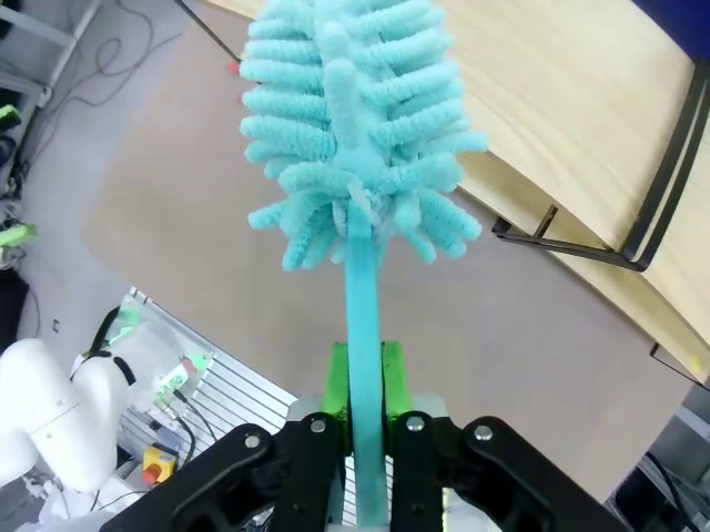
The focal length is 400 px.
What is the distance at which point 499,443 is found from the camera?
0.296 feet

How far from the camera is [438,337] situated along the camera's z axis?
0.61 meters

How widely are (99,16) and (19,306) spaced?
1.53 metres

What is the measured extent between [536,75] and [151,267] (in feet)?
2.06

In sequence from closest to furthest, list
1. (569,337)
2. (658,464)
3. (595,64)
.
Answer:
(595,64) < (569,337) < (658,464)

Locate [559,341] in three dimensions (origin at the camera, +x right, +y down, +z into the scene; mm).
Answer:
(341, 113, 601)

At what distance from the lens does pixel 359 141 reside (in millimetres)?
115

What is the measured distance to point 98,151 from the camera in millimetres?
1456

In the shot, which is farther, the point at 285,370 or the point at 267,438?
the point at 285,370

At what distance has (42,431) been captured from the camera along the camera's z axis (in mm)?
415

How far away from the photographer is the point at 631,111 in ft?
0.75

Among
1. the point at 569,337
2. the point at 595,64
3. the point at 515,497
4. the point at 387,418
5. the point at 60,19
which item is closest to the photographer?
the point at 515,497

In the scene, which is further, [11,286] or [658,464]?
[11,286]

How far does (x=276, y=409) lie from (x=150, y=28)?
1.62 metres

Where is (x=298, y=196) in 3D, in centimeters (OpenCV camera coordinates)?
(-1.8, -2.5, 13.1)

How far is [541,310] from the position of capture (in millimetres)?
596

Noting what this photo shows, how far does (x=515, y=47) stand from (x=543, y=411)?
23.59 inches

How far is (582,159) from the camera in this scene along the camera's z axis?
23.9cm

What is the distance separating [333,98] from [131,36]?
1.88 metres

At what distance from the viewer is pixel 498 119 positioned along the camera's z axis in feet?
0.79

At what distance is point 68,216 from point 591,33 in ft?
6.52

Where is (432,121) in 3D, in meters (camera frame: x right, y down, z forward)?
(0.023, -0.046, 0.114)

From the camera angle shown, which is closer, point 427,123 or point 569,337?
point 427,123
